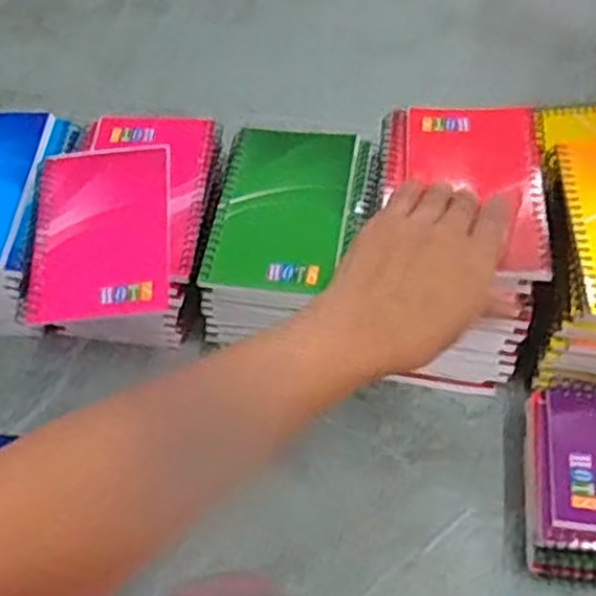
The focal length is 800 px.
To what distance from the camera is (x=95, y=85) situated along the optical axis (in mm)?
716

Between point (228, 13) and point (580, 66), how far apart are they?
33.6cm

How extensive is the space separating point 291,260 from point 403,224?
0.098m

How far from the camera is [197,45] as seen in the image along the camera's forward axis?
74.1 cm

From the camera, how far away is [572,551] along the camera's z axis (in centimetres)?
42.5

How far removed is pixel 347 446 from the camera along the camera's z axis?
0.507 meters

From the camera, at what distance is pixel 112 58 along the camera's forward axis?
0.734 metres

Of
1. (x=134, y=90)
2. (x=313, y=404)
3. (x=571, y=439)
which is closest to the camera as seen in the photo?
(x=313, y=404)

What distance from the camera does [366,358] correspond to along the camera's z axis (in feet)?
1.169

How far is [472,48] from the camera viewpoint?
736mm

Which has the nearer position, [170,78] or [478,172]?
[478,172]

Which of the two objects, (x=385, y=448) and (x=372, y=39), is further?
(x=372, y=39)

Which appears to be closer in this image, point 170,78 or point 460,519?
point 460,519

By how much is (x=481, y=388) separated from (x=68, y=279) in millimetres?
270

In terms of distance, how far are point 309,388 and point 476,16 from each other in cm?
55.5

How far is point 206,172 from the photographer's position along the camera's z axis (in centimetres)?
53.5

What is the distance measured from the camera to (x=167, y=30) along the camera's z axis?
75.7cm

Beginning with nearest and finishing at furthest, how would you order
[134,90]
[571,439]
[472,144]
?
[571,439], [472,144], [134,90]

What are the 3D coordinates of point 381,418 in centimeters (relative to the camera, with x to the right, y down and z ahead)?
(5.4, 7.8, 52.0)

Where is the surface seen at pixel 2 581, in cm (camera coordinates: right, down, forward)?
(-9.3, 8.9, 25.6)

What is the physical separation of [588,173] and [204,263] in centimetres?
24.2

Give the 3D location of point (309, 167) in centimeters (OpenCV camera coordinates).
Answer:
(0.8, -8.7, 52.4)

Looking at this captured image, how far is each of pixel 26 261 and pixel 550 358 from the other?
1.060 feet
